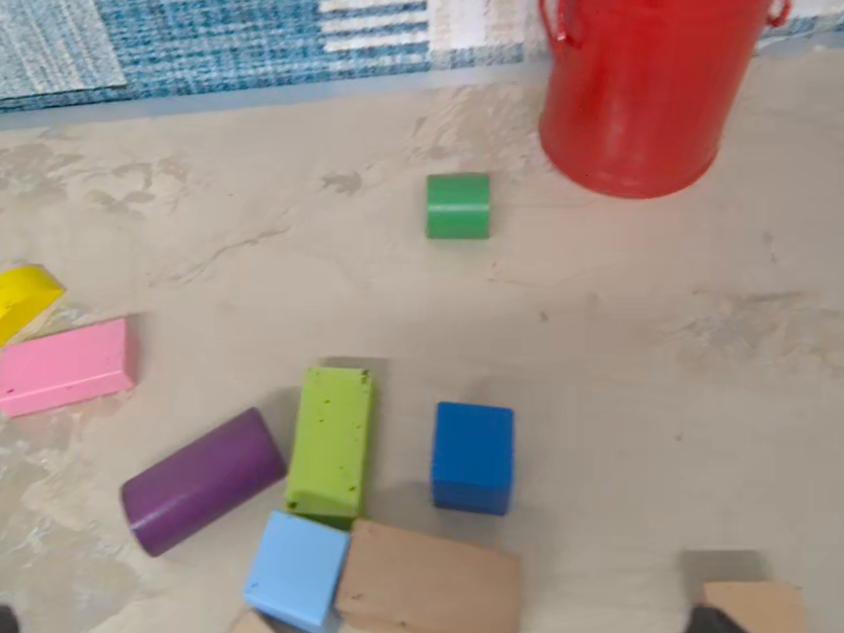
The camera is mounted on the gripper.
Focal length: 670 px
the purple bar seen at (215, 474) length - 6 cm
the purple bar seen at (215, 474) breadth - 3 cm
